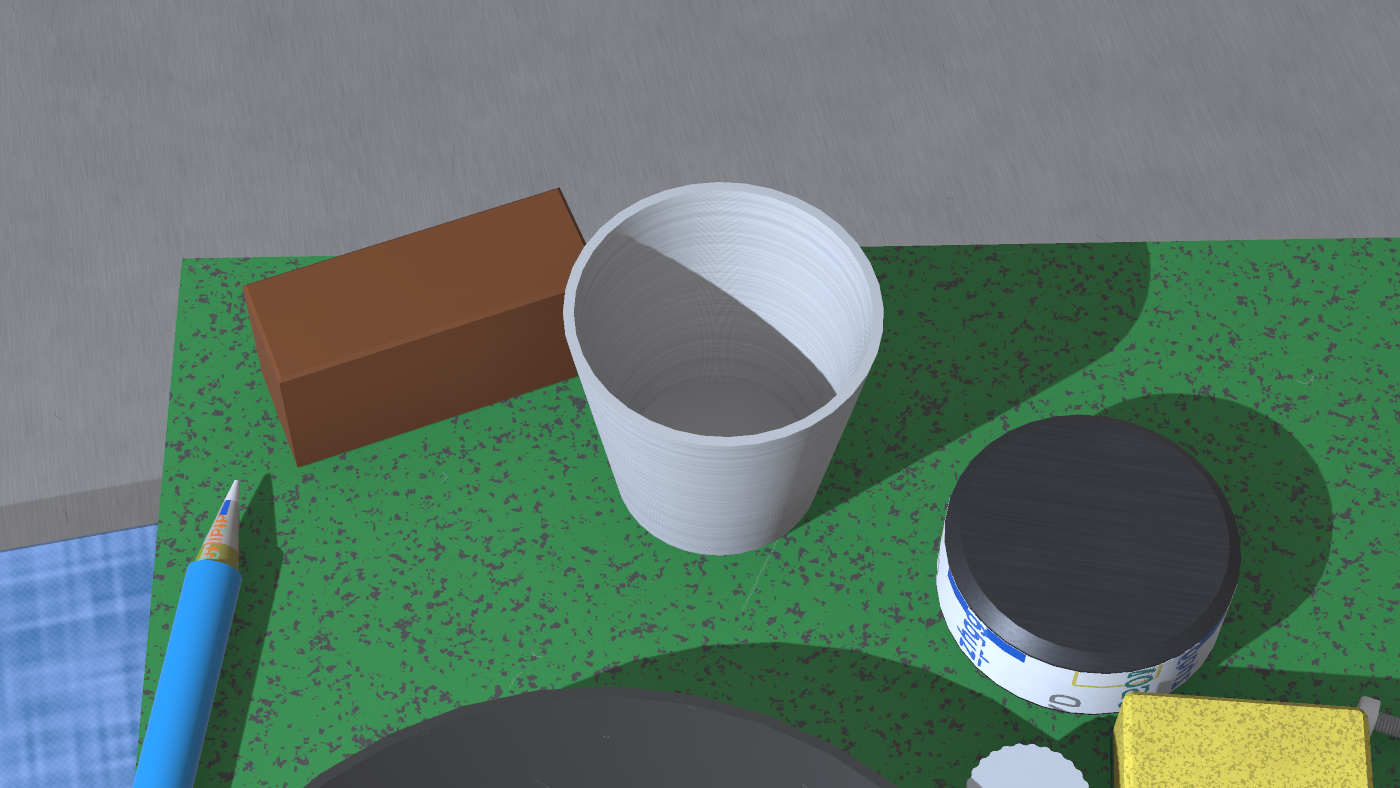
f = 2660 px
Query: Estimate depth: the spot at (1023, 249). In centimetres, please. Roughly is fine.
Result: Around 86 centimetres.
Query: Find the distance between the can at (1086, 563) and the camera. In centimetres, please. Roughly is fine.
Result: 75 centimetres from the camera.
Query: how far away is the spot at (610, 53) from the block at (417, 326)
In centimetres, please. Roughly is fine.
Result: It comes to 120 centimetres.
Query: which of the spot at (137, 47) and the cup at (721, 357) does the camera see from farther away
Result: The spot at (137, 47), by depth.
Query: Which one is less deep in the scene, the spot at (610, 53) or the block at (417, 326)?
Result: the block at (417, 326)
